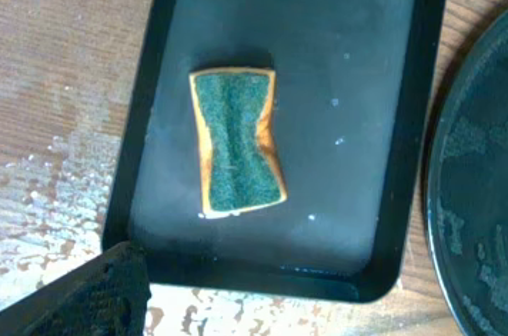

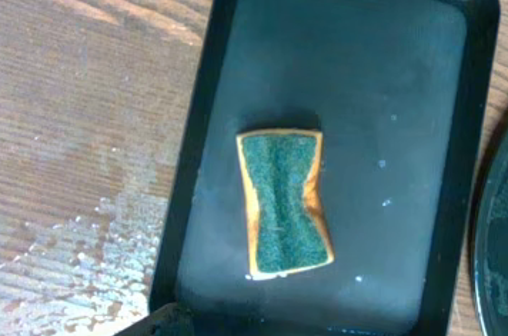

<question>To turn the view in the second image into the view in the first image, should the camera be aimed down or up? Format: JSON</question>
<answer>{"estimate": "down"}</answer>
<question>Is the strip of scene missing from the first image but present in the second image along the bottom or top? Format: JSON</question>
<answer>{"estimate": "top"}</answer>
